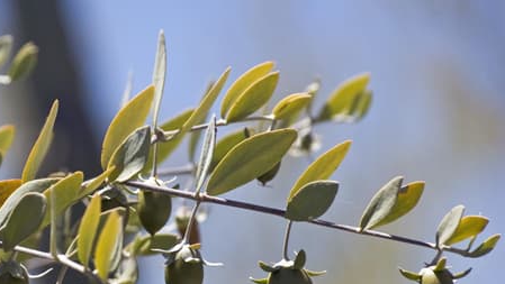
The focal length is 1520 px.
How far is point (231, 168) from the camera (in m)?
0.494
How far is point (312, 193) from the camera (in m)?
0.480
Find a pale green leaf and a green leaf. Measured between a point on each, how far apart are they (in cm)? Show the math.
Pale green leaf: at (250, 159), depth: about 49.0 cm
Green leaf: at (159, 75), depth: about 51.4 cm
Difference in the image plane: about 4.1 cm
Depth difference = 51.4 - 49.0 = 2.4 cm
Total distance = sqrt(difference in the image plane^2 + depth difference^2) = sqrt(4.1^2 + 2.4^2) = 4.8 cm
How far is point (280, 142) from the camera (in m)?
0.482
